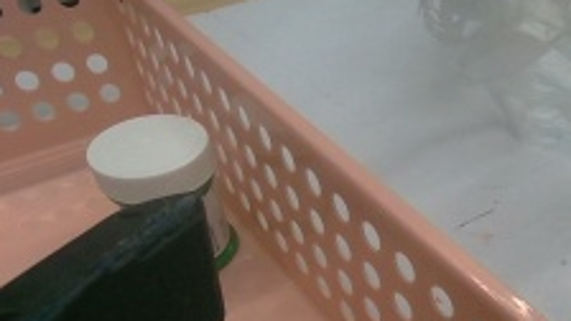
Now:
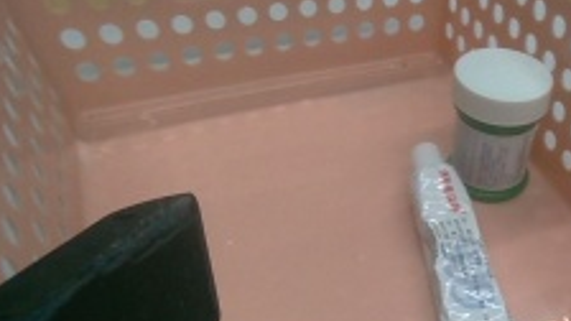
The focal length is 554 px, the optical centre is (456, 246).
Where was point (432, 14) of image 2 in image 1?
[125, 81]
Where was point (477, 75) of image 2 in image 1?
[113, 153]
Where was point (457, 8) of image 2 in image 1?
[144, 73]
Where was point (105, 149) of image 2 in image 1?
out of view
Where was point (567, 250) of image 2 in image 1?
[273, 320]
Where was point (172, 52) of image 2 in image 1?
out of view
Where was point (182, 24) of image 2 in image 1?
out of view
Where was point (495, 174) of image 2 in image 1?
hidden
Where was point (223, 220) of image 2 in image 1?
out of view
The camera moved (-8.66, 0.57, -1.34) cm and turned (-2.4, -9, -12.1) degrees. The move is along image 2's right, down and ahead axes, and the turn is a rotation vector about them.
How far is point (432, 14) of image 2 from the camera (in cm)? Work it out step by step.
In image 1: (125, 81)
Lens distortion: small
Corrected for the turn = (125, 81) rotated by (2.4, 9, 12.1) degrees = (270, 15)
Parallax in x = 270 - 432 = -162 px
Pixels from centre = 270 - 456 = -186 px
Depth = (focal length * move right - pixels from centre * move ahead) / parallax = (554 * (-8.66) - (-186) * (-1.34)) / (-162) = (-4797.64 - 249.24) / (-162) = -5046.88 / (-162) = 31.2 cm
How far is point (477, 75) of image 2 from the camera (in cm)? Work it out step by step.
In image 1: (113, 153)
Lens distortion: small
Corrected for the turn = (113, 153) rotated by (2.4, 9, 12.1) degrees = (247, 80)
Parallax in x = 247 - 477 = -230 px
Pixels from centre = 247 - 456 = -209 px
Depth = (focal length * move right - pixels from centre * move ahead) / parallax = (554 * (-8.66) - (-209) * (-1.34)) / (-230) = (-4797.64 - 280.06) / (-230) = -5077.7 / (-230) = 22.1 cm
